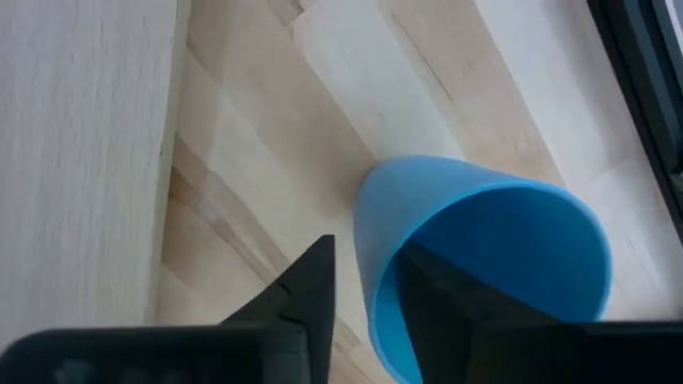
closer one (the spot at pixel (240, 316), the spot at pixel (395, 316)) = The spot at pixel (240, 316)
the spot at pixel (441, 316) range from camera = 7.4 centimetres
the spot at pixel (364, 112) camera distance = 18.6 centimetres
